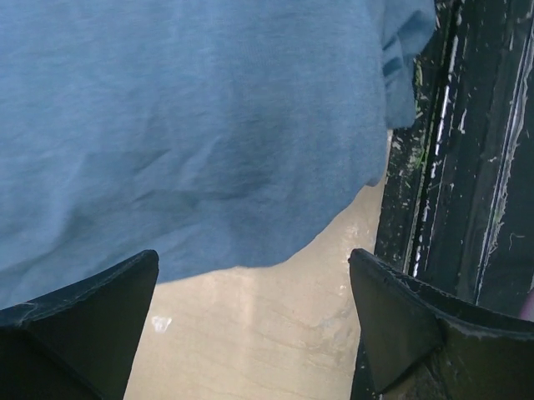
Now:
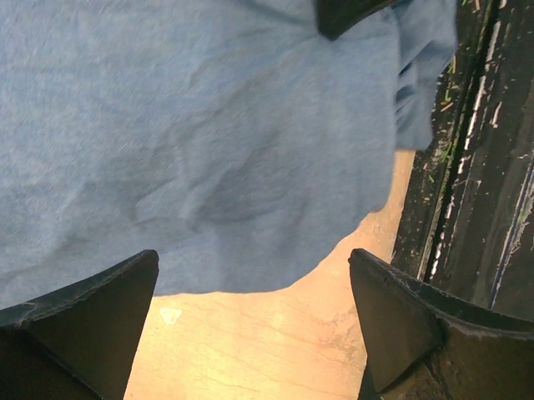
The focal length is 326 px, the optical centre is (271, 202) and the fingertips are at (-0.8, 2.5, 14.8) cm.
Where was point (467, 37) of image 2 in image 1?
[431, 52]
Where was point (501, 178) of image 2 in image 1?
[473, 181]
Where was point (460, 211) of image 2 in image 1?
[437, 214]
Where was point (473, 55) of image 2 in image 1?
[438, 68]
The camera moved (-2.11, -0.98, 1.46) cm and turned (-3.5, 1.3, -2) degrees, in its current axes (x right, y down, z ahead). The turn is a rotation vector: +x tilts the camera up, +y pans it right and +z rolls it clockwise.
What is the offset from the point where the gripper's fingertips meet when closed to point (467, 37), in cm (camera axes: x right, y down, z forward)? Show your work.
Same point in image 1: (431, 52)
Lens distortion: small
With the camera's turn undone = (431, 52) rotated by (3.5, -1.3, 2) degrees = (432, 35)
Parallax in x = 432 − 467 = -35 px
Pixels from centre = 432 − 271 = 161 px
Depth = (focal length × move right − pixels from centre × move ahead) / parallax = (326 × (-2.11) − 161 × 1.46) / (-35) = (-687.86 − 235.06) / (-35) = -922.92 / (-35) = 26.4 cm
Right of the camera ≈ 16.2 cm
Down from the camera ≈ -13.7 cm
From the fingertips = (right, down, depth) − fingertips = (16.2, -13.7, 26.4) − (-0.8, 2.5, 14.8) = (17.0, -16.2, 11.6) cm
Between the fingers? no
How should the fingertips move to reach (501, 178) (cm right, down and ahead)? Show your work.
Same point in image 1: (473, 181)
Lens distortion: small
With the camera's turn undone = (473, 181) rotated by (3.5, -1.3, 2) degrees = (465, 168)
Parallax in x = 465 − 501 = -36 px
Pixels from centre = 465 − 271 = 194 px
Depth = (focal length × move right − pixels from centre × move ahead) / parallax = (326 × (-2.11) − 194 × 1.46) / (-36) = (-687.86 − 283.24) / (-36) = -971.1 / (-36) = 27.0 cm
Right of the camera ≈ 19.3 cm
Down from the camera ≈ -2.0 cm
From the fingertips = (right, down, depth) − fingertips = (19.3, -2.0, 27.0) − (-0.8, 2.5, 14.8) = (20.1, -4.5, 12.2) cm
Between the fingers? no
